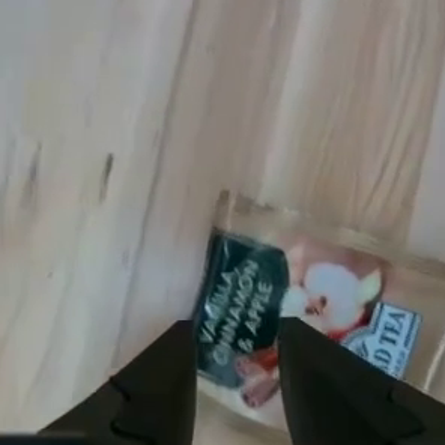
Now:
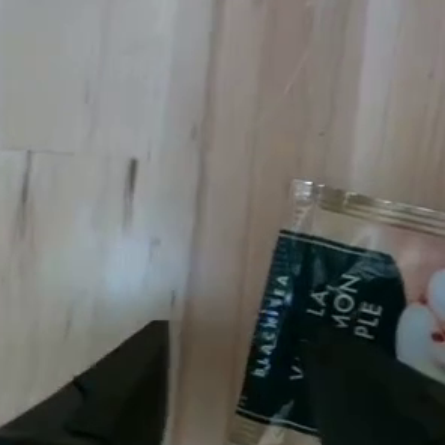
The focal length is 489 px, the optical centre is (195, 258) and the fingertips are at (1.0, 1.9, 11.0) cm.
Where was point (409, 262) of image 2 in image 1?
[295, 256]
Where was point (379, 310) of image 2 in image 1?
[270, 289]
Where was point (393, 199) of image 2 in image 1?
[290, 207]
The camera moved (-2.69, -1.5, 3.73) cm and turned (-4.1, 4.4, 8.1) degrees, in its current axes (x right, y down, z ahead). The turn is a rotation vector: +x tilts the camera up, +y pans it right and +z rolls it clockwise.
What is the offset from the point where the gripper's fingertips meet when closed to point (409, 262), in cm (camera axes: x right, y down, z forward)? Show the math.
Match in image 1: (295, 256)
Lens distortion: small
Corrected for the turn = (295, 256) rotated by (4.1, -4.4, -8.1) degrees = (253, 210)
Parallax in x = 253 - 409 = -156 px
Pixels from centre = 253 - 195 = 58 px
Depth = (focal length * move right - pixels from centre * move ahead) / parallax = (489 * (-2.69) - 58 * 3.73) / (-156) = (-1315.41 - 216.34) / (-156) = -1531.75 / (-156) = 9.8 cm
Right of the camera = (x - centre x) * depth / focal length = (409 - 195) * 9.8 / 489 = 4.3 cm
Down from the camera = (y - centre y) * depth / focal length = (262 - 258) * 9.8 / 489 = 0.1 cm
From the fingertips = (right, down, depth) - fingertips = (4.3, 0.1, 9.8) - (1.0, 1.9, 11.0) = (3.3, -1.8, -1.2) cm
Between the fingers? no
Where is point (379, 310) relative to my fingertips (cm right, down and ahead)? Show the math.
Match in image 1: (270, 289)
Lens distortion: small
Corrected for the turn = (270, 289) rotated by (4.1, -4.4, -8.1) degrees = (233, 246)
Parallax in x = 233 - 379 = -146 px
Pixels from centre = 233 - 195 = 38 px
Depth = (focal length * move right - pixels from centre * move ahead) / parallax = (489 * (-2.69) - 38 * 3.73) / (-146) = (-1315.41 - 141.74) / (-146) = -1457.15 / (-146) = 10.0 cm
Right of the camera = (x - centre x) * depth / focal length = (379 - 195) * 10.0 / 489 = 3.8 cm
Down from the camera = (y - centre y) * depth / focal length = (310 - 258) * 10.0 / 489 = 1.1 cm
From the fingertips = (right, down, depth) - fingertips = (3.8, 1.1, 10.0) - (1.0, 1.9, 11.0) = (2.8, -0.8, -1.0) cm
Between the fingers? maybe
